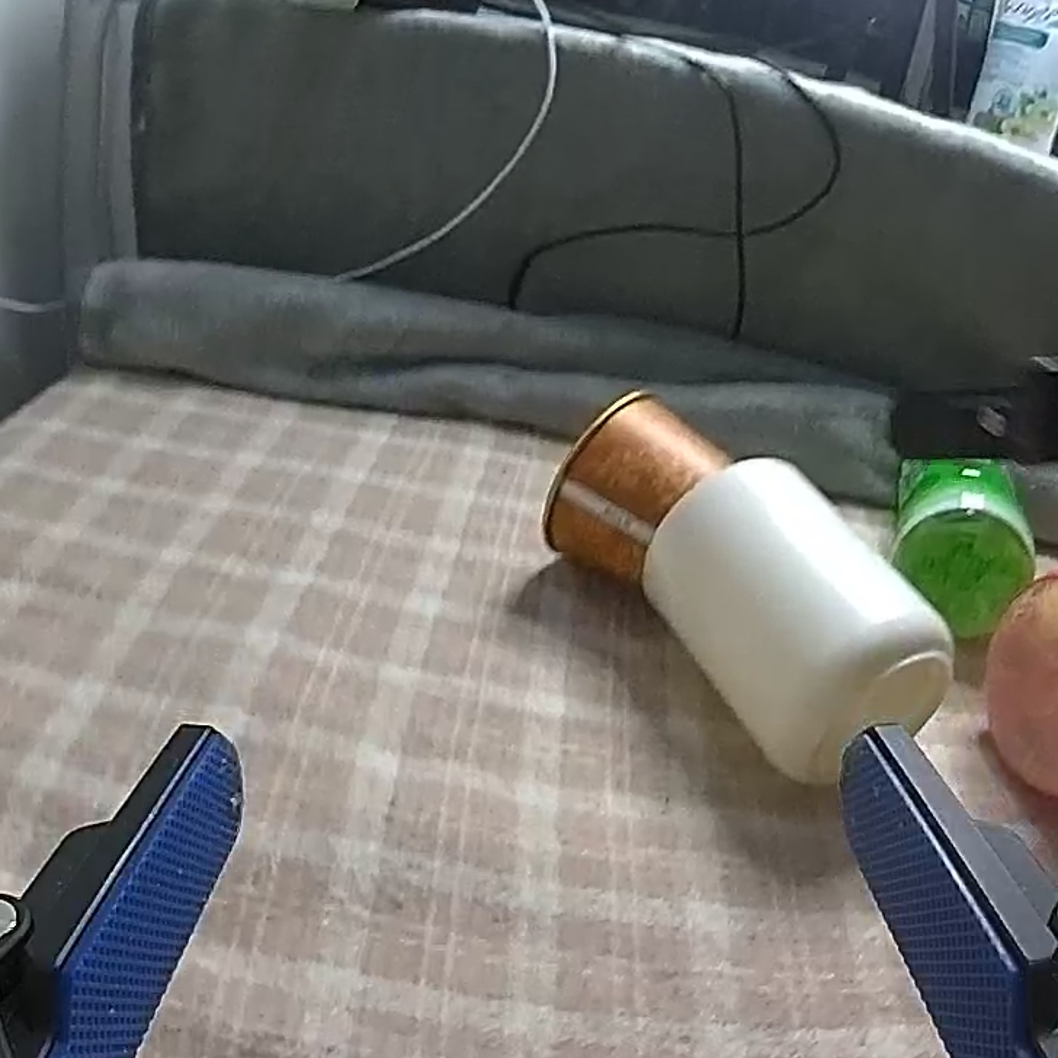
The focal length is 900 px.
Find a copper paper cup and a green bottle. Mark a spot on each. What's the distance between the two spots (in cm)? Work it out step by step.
Copper paper cup: pixel (634, 464), depth ≈ 32.3 cm
Green bottle: pixel (965, 542), depth ≈ 34.3 cm
Gap in the image plane ≈ 14.6 cm
Depth gap = 34.3 − 32.3 = 2.0 cm
Straight-line distance = √(gap in the image plane² + depth gap²) = √(14.6² + 2.0²) = 14.7 cm
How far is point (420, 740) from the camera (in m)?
0.270
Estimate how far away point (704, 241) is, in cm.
44.8
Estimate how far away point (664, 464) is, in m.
0.323
